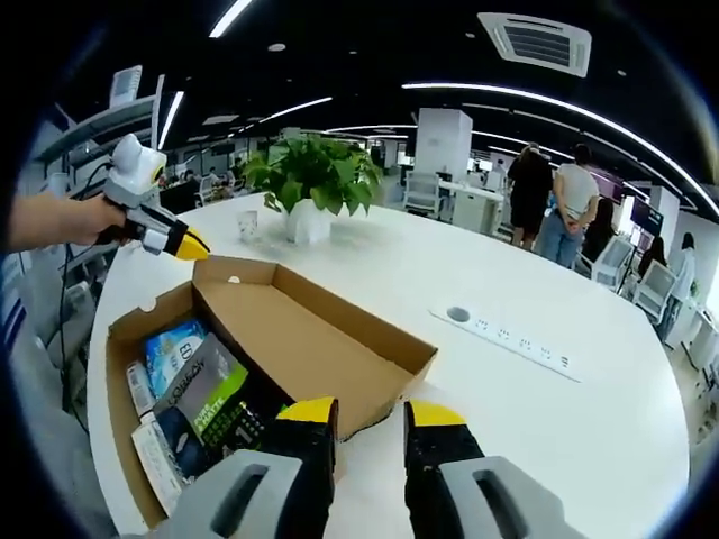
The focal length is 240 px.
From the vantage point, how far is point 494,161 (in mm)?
5123

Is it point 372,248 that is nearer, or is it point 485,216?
point 372,248

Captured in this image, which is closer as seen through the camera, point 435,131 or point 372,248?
point 372,248

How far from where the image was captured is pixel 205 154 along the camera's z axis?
4.325 m

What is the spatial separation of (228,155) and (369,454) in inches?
275.99

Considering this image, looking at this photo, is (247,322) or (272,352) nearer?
(272,352)

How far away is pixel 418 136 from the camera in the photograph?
459.8 cm

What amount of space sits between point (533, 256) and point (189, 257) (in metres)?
0.953

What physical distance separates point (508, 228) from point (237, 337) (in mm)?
3062

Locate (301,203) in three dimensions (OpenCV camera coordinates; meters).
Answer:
(-0.172, -0.217, 0.558)

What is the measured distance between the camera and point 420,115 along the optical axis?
434.3cm

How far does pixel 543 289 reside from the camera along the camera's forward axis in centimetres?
49.9

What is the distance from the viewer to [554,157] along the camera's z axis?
395.3 cm

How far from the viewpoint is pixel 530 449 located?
172mm

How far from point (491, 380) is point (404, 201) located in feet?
10.472

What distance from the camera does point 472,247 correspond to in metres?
0.703

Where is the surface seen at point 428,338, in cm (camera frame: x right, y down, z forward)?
(8.7, 7.2, 33.6)
